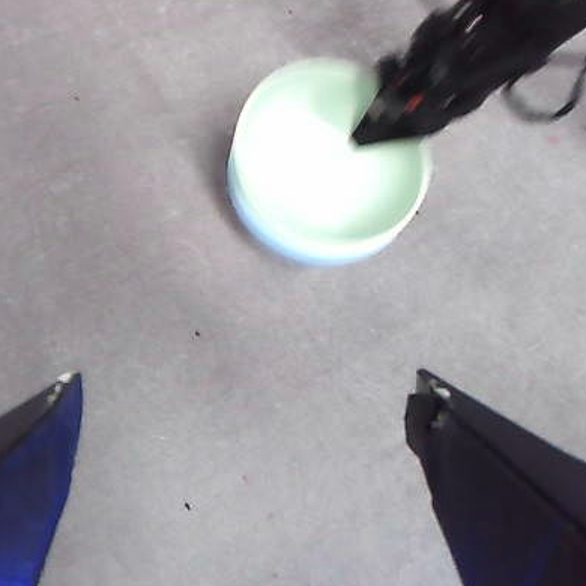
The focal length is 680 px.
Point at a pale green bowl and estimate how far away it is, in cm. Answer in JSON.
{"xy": [328, 200], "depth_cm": 50.5}
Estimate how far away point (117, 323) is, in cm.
51.3
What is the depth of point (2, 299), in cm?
51.3
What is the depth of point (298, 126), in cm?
51.0
